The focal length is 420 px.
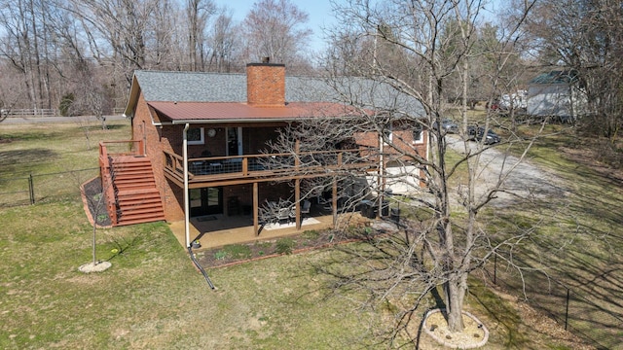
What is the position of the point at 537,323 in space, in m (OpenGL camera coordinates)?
(5.79, -3.80, -10.66)

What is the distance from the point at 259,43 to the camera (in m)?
57.7

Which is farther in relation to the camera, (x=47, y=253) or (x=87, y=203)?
(x=87, y=203)

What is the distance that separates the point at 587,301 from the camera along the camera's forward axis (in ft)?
38.4

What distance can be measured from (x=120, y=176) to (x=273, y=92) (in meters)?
7.83

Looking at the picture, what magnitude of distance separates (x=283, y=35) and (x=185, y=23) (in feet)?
43.4

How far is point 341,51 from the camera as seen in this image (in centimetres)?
1236

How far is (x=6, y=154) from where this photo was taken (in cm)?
2998

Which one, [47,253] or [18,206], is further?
[18,206]

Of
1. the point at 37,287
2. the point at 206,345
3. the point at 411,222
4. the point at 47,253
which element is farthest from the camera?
the point at 411,222

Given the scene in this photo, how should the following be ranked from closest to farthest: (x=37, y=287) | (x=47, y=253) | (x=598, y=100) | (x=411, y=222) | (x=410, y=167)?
(x=37, y=287) → (x=47, y=253) → (x=411, y=222) → (x=410, y=167) → (x=598, y=100)

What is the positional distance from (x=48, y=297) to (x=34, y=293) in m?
0.56

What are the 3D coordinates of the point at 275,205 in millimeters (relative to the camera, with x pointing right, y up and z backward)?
(-1468, -1267, -17219)

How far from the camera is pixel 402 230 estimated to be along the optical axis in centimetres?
1684

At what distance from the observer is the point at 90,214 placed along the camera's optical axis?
1750 cm

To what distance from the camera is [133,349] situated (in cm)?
914

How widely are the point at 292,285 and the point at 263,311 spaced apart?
63.1 inches

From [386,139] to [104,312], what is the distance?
8274 millimetres

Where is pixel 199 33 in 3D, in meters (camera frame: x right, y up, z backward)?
(-15.40, 19.40, -57.06)

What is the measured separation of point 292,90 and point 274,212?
7301 mm

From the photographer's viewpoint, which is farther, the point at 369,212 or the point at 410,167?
the point at 410,167

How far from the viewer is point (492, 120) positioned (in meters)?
10.6

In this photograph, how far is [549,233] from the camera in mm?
16672
